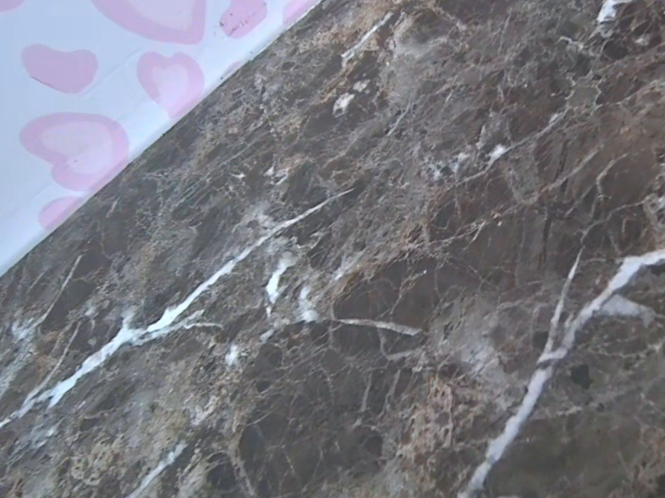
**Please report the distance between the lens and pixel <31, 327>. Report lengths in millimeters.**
Approximately 435 millimeters

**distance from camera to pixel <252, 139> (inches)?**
Approximately 15.6 inches

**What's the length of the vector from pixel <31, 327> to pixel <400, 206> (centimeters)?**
Approximately 29.5 centimeters

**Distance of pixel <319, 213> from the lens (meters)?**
Approximately 0.318 meters

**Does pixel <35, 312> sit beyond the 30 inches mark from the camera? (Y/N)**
N

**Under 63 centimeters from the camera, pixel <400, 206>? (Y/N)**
Y

